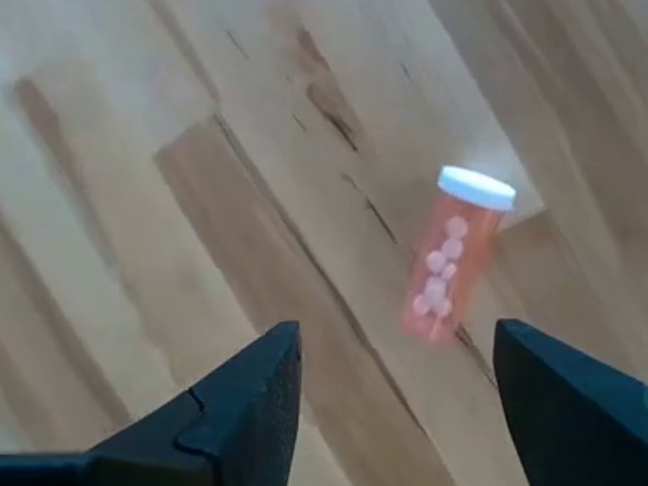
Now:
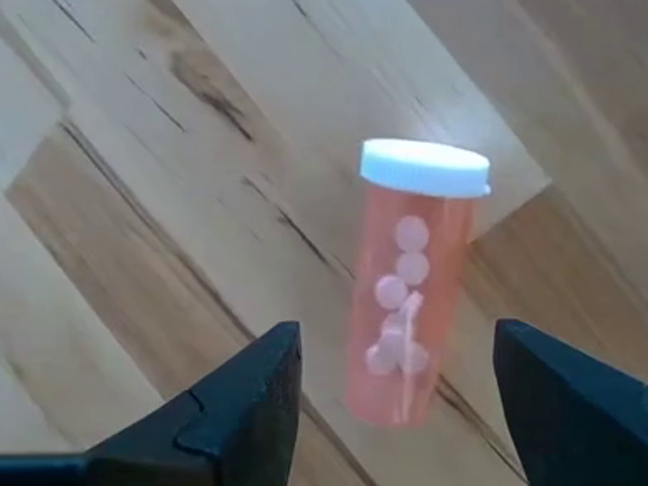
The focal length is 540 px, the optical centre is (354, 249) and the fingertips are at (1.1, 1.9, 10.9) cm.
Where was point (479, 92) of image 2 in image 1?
[509, 142]
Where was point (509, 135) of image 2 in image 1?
[522, 171]
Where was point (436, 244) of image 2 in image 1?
[472, 236]
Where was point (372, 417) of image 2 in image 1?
[409, 337]
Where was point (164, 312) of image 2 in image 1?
[265, 259]
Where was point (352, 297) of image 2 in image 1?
[410, 262]
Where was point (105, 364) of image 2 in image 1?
[208, 291]
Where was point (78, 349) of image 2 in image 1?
[187, 275]
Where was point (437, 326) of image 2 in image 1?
[462, 287]
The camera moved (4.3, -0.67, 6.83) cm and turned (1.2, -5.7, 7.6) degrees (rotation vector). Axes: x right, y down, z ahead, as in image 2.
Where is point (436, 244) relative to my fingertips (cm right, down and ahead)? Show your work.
Match in image 1: (472, 236)
Lens distortion: small
Corrected for the turn = (472, 236) rotated by (-1.2, 5.7, -7.6) degrees = (527, 228)
Shift in x = 527 - 436 = 91 px
Pixels from centre = 527 - 354 = 173 px
Depth = (focal length · move right - pixels from centre · move ahead) / shift = (540 · 4.3 - 173 · 6.83) / 91 = (2322 - 1181.59) / 91 = 1140.41 / 91 = 12.5 cm
Right of the camera = (x - centre x) · depth / focal length = (436 - 354) · 12.5 / 540 = 1.9 cm
Down from the camera = (y - centre y) · depth / focal length = (244 - 249) · 12.5 / 540 = -0.1 cm
From the fingertips = (right, down, depth) - fingertips = (1.9, -0.1, 12.5) - (1.1, 1.9, 10.9) = (0.8, -2.0, 1.6) cm
Between the fingers? no
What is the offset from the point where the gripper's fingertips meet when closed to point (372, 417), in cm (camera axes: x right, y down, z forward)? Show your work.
Match in image 1: (409, 337)
Lens distortion: small
Corrected for the turn = (409, 337) rotated by (-1.2, 5.7, -7.6) degrees = (476, 338)
Shift in x = 476 - 372 = 104 px
Pixels from centre = 476 - 354 = 122 px
Depth = (focal length · move right - pixels from centre · move ahead) / shift = (540 · 4.3 - 122 · 6.83) / 104 = (2322 - 833.26) / 104 = 1488.74 / 104 = 14.3 cm
Right of the camera = (x - centre x) · depth / focal length = (372 - 354) · 14.3 / 540 = 0.5 cm
Down from the camera = (y - centre y) · depth / focal length = (417 - 249) · 14.3 / 540 = 4.4 cm
From the fingertips = (right, down, depth) - fingertips = (0.5, 4.4, 14.3) - (1.1, 1.9, 10.9) = (-0.6, 2.5, 3.4) cm
Between the fingers? no
